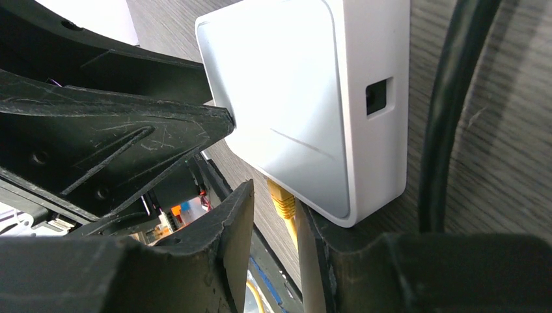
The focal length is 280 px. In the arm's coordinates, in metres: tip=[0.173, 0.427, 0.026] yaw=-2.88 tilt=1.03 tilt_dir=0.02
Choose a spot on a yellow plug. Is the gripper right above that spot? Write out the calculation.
Yellow plug: at (280, 200)
Spot straight below the gripper: (294, 179)
Gap right in the picture ≈ 0.016 m (measured in the arm's xy plane; from this camera angle, the point appears left of the landing spot)
Gap up in the picture ≈ 0.009 m (measured in the arm's xy plane; from this camera angle, the point appears below the landing spot)
Picture right, in the arm's axes = (cos(yaw), sin(yaw)) = (cos(-2.88), sin(-2.88)) = (-0.966, -0.259)
Picture up, in the arm's axes = (-sin(yaw), cos(yaw)) = (0.259, -0.966)
Move = gap right × picture right + gap up × picture up = 0.016 × (-0.966, -0.259) + 0.009 × (0.259, -0.966) = (-0.013, -0.013) m
Goal = tip + move = (0.173, 0.427) + (-0.013, -0.013) = (0.160, 0.414) m
Length of the move = √((-0.013)² + (-0.013)²) = 0.018 m
Lined up (within 0.02 m)? 0.018 < 0.02, so yes
